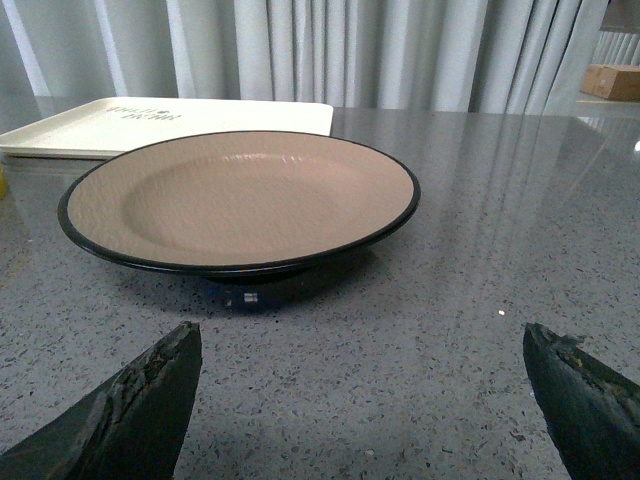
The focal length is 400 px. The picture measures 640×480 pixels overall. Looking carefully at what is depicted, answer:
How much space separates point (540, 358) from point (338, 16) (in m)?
0.647

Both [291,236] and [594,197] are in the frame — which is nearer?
[291,236]

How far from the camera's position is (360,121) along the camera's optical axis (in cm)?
61.2

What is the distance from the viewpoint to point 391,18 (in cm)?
63.0

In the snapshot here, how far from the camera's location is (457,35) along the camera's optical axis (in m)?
0.634

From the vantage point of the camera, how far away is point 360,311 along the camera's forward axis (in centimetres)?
22.4

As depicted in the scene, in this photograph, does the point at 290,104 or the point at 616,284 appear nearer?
the point at 616,284

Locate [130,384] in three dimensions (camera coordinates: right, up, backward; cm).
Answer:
(-3.6, -2.6, -7.4)

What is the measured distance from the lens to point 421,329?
21.2 centimetres

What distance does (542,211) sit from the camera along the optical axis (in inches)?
13.61

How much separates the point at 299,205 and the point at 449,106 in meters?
0.515

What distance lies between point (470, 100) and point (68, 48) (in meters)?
0.726

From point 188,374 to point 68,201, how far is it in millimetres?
185

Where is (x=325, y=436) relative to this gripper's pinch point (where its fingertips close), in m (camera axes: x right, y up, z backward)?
(-0.006, -0.054, -0.058)

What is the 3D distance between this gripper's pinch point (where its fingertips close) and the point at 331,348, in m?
0.103

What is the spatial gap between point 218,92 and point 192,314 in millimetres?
595

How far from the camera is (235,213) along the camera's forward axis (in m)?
0.285

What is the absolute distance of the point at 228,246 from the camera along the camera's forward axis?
24.6cm

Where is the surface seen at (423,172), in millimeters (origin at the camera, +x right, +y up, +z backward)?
(109, 77, -421)

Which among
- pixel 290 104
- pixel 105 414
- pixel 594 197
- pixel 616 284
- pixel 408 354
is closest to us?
pixel 105 414

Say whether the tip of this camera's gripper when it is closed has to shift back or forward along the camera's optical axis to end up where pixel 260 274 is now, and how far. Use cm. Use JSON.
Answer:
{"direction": "forward", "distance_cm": 7.5}

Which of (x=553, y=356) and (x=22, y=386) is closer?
(x=553, y=356)

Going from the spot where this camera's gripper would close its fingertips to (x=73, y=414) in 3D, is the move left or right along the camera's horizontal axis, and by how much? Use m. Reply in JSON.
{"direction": "left", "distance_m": 0.050}

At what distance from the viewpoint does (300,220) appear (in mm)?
275

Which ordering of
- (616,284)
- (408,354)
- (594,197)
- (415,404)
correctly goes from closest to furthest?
(415,404)
(408,354)
(616,284)
(594,197)

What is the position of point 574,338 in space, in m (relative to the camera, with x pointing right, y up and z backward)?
(0.134, -0.050, -0.209)

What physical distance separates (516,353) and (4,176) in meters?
0.435
